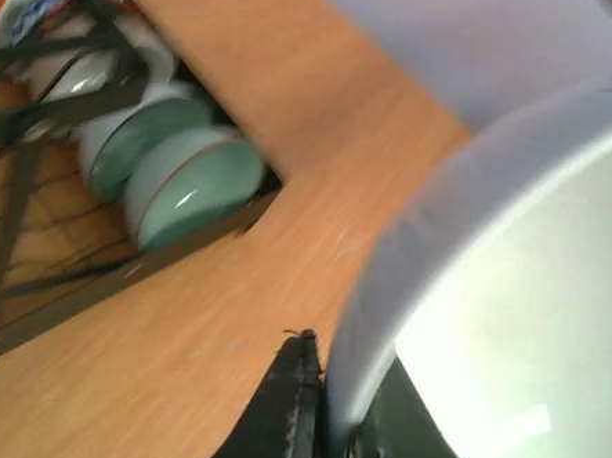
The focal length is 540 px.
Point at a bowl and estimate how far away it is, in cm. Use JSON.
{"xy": [201, 174], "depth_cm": 43.6}
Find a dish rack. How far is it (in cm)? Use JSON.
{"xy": [7, 246], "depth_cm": 23.6}
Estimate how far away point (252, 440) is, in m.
0.06
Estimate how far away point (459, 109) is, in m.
0.89
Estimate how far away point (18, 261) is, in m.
0.39
